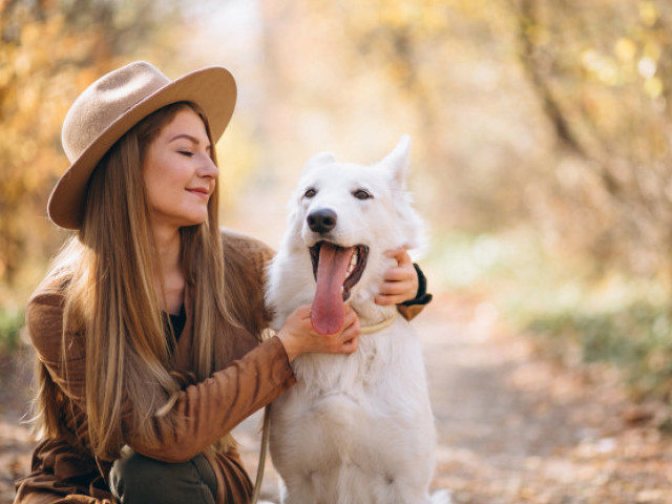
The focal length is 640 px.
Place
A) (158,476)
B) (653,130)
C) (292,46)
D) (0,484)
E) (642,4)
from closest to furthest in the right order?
(158,476), (0,484), (642,4), (653,130), (292,46)

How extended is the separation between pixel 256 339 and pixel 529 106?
7.18m

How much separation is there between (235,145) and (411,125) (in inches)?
156

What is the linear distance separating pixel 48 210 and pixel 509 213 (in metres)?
11.4

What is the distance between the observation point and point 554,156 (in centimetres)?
895

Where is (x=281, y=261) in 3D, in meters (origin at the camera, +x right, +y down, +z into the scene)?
(-0.24, 0.04, 2.87)

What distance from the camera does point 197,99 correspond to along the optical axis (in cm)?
270

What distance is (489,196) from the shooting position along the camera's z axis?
13.5m

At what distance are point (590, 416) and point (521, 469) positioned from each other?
1193mm

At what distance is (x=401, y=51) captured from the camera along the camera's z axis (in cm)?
1291

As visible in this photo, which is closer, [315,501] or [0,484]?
[315,501]

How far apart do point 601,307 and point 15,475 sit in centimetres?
625

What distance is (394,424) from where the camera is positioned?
8.41 ft

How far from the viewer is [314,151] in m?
19.8

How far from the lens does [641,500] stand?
156 inches

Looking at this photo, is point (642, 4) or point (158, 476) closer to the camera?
point (158, 476)

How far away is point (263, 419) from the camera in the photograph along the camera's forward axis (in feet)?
9.30

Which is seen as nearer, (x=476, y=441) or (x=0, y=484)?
(x=0, y=484)

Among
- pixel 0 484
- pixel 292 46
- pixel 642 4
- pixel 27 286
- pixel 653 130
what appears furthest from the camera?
pixel 292 46

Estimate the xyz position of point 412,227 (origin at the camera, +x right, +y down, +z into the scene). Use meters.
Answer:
(0.35, -0.11, 2.96)

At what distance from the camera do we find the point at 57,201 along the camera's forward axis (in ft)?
8.05

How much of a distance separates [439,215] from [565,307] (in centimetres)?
724

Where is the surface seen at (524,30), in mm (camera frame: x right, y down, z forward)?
(1963, -2302, 6707)
